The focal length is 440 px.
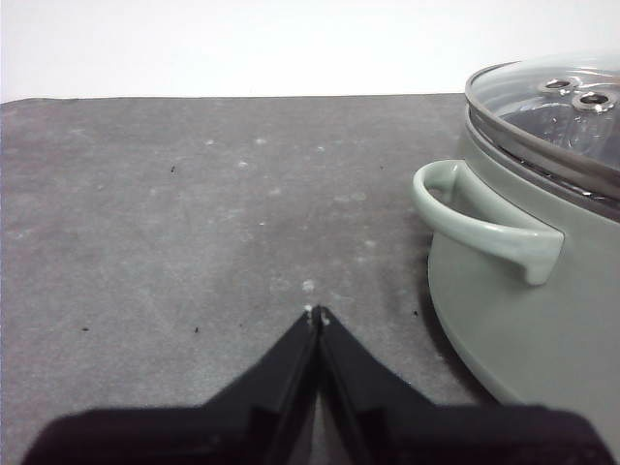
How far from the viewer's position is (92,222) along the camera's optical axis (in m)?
0.402

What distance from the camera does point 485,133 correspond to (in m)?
0.202

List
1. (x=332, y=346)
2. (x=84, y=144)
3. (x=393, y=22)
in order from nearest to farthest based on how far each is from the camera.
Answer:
(x=332, y=346)
(x=84, y=144)
(x=393, y=22)

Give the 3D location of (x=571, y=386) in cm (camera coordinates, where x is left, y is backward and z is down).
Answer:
(-10.3, -18.0, 6.2)

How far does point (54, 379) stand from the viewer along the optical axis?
25.7 centimetres

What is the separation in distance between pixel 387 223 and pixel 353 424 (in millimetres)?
336

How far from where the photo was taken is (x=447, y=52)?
2.410 feet

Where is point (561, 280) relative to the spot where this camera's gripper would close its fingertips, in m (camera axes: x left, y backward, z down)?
(-0.093, -0.036, -0.009)

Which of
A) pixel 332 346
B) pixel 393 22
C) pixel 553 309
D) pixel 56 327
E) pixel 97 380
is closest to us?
pixel 332 346

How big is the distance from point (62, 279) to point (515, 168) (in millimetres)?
319

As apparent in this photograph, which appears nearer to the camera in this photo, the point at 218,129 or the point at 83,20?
the point at 218,129

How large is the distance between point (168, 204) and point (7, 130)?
34.9 centimetres

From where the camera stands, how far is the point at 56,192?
1.483ft

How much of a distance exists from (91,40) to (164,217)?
44.4 centimetres

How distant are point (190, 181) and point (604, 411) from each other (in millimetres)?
410

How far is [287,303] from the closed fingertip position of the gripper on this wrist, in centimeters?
18.3

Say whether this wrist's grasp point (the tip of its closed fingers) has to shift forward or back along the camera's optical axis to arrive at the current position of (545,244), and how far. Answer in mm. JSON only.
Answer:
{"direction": "forward", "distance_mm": 31}

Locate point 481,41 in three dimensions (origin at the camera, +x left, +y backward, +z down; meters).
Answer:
(-0.271, -0.730, -0.317)

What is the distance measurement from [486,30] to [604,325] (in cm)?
69.0

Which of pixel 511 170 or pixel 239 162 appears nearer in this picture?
pixel 511 170

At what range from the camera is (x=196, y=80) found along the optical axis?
0.728 m

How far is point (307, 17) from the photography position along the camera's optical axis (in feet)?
2.257

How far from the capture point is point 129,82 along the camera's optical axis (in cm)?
72.2

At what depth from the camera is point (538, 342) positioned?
0.615ft

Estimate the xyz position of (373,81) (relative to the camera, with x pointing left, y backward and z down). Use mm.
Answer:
(-95, -750, -258)

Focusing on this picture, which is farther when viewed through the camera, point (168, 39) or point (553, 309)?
point (168, 39)

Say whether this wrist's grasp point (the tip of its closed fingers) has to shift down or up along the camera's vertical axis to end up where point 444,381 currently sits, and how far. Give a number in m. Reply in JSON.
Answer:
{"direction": "down", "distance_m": 0.060}
